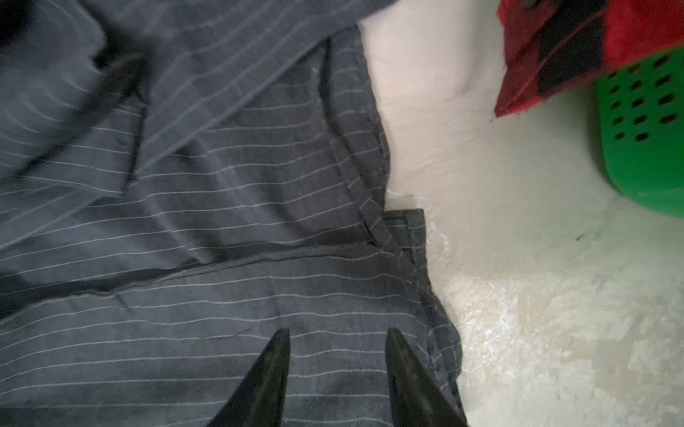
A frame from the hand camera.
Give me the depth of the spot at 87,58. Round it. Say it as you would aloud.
Thirteen centimetres
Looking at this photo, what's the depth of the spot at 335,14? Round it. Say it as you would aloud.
Fourteen centimetres
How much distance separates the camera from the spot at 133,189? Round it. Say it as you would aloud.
Fifteen centimetres
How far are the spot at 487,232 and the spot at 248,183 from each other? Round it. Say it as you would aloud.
Fifteen centimetres
